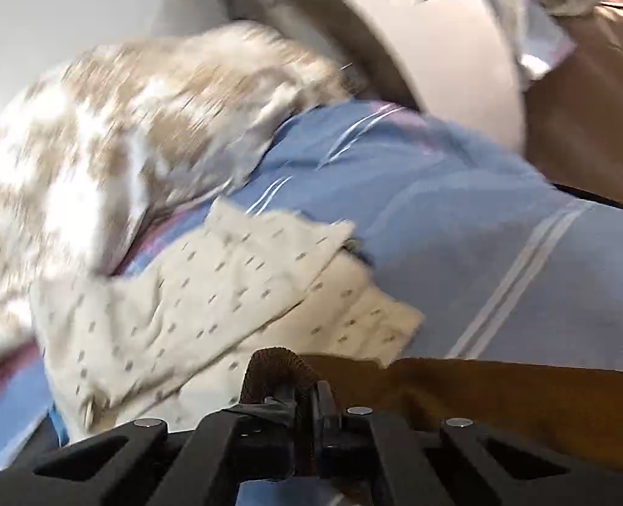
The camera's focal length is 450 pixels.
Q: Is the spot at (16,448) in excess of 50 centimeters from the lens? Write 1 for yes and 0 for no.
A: 0
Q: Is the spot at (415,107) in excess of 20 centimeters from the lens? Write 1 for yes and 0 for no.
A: 1
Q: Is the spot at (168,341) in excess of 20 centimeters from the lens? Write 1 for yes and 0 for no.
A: 1
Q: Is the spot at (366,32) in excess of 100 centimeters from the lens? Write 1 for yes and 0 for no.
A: 0
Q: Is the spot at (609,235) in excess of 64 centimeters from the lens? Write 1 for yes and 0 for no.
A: 0
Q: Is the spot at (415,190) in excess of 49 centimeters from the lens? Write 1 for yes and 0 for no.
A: 0
